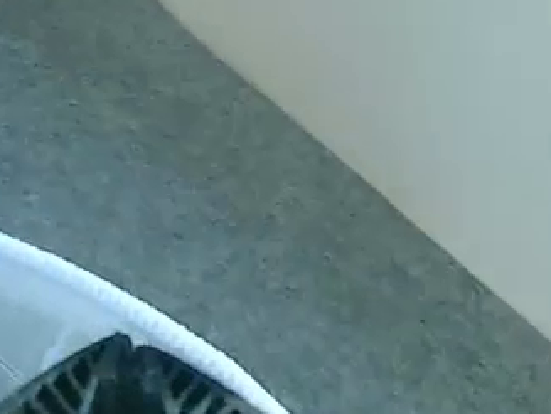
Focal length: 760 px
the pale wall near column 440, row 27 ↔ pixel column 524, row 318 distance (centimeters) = 17.4
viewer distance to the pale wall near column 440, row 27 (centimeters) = 45.1
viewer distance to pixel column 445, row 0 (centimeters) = 44.3
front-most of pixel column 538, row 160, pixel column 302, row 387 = pixel column 302, row 387
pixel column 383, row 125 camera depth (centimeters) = 49.7
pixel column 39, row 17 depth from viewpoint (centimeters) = 51.9
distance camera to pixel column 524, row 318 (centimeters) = 45.5
